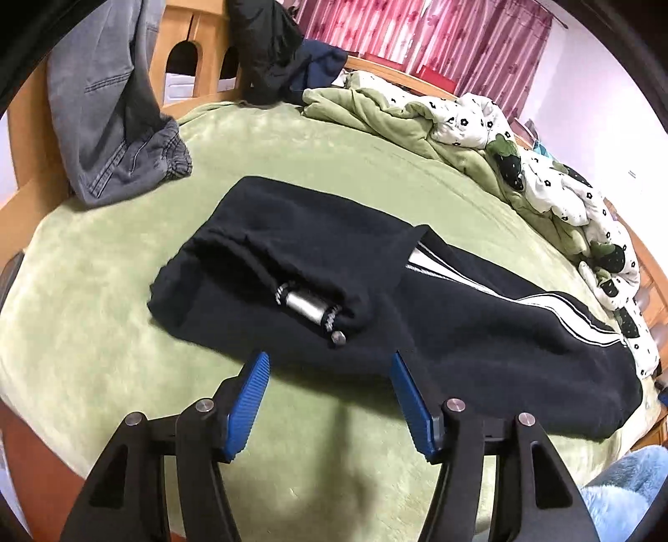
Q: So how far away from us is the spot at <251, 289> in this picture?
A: 18.1 centimeters
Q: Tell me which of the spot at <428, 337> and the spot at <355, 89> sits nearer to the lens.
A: the spot at <428, 337>
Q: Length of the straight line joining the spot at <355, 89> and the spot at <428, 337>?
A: 85.7 centimeters
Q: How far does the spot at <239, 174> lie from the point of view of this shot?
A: 32.9 centimeters
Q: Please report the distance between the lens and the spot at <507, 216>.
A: 59.3 centimeters
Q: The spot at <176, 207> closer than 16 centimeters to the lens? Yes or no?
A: no
